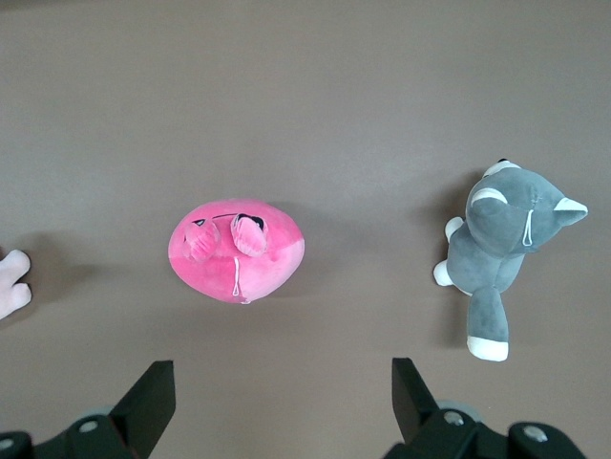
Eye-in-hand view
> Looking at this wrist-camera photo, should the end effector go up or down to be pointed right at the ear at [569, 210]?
Up
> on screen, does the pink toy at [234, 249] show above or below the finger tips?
Above
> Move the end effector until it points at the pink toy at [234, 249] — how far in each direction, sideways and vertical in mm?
Left by 77mm; up by 4mm
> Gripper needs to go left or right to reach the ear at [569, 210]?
Right
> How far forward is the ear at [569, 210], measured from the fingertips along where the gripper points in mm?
285mm
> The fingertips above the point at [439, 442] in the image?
Yes
